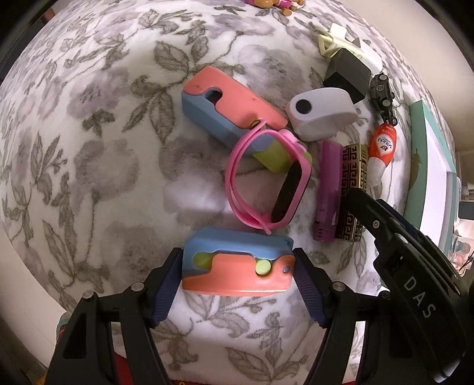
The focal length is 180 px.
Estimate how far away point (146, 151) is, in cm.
11.2
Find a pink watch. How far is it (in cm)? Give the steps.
Pixel: (295, 183)
Opposite edges: (245, 223), (286, 129)
Span in the image = √((286 - 245)² + (223 - 129)²) = 103 px
Actual span ≈ 6.0 cm
Depth = focal length × actual span / span in the image = 180 × 6.0 / 103 = 10.5 cm
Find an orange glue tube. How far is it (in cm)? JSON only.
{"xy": [382, 146], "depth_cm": 12.5}
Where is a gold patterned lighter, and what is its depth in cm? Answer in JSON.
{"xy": [354, 154], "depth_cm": 11.6}
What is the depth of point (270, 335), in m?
0.13
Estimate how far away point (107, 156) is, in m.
0.11
